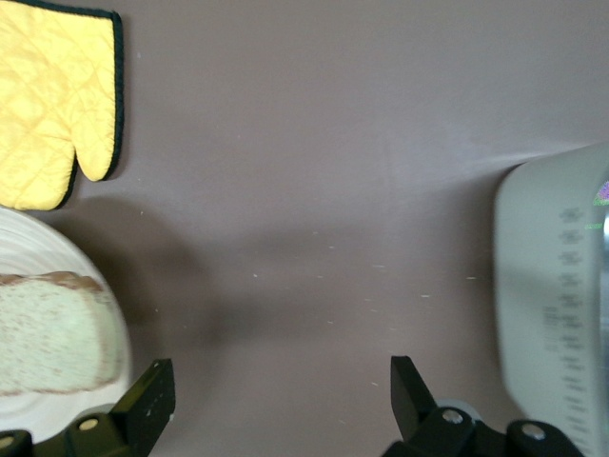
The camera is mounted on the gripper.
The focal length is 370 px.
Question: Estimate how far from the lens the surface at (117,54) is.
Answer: roughly 39 cm

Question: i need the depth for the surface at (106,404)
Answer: roughly 40 cm

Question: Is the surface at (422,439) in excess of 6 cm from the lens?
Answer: yes

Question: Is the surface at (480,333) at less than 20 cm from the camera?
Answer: no

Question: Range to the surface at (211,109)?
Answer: roughly 40 cm

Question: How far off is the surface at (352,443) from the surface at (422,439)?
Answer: roughly 36 cm

